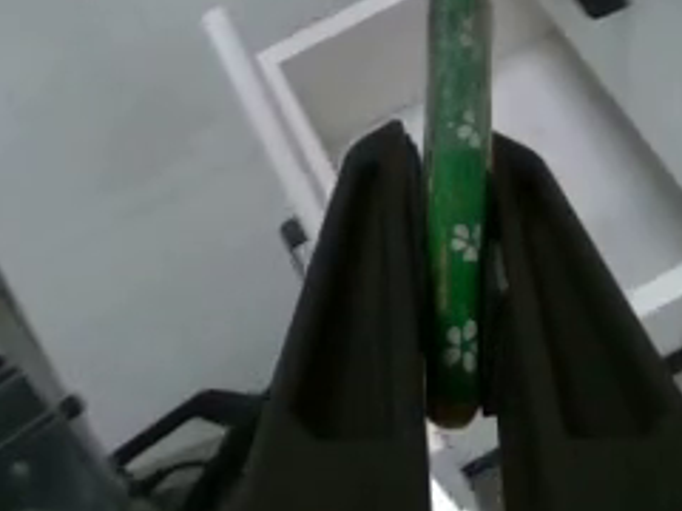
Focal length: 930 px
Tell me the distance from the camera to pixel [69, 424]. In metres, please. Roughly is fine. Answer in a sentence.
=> I'd say 0.4 m.
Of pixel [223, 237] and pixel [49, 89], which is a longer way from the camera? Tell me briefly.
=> Pixel [49, 89].
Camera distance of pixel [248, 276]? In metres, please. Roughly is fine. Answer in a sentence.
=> The depth is 1.2 m.
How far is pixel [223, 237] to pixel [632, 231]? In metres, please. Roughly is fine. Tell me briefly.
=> Straight line: 0.7 m.
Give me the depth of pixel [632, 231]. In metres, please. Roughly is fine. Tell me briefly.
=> Looks like 0.7 m.
